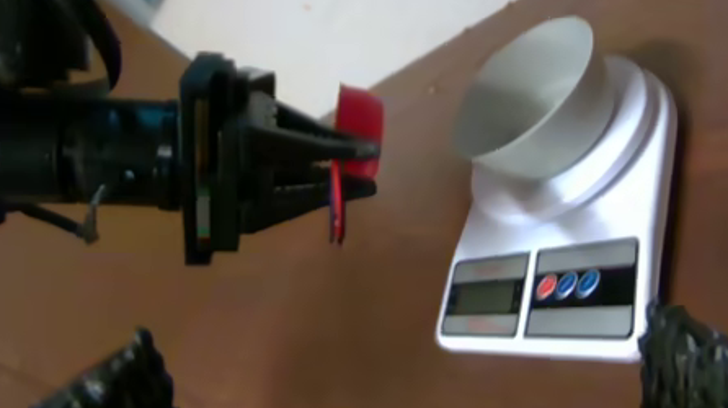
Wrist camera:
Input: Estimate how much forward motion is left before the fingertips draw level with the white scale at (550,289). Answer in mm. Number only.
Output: 174
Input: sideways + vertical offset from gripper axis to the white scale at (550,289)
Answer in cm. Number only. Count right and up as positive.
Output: [+9.0, -11.0]
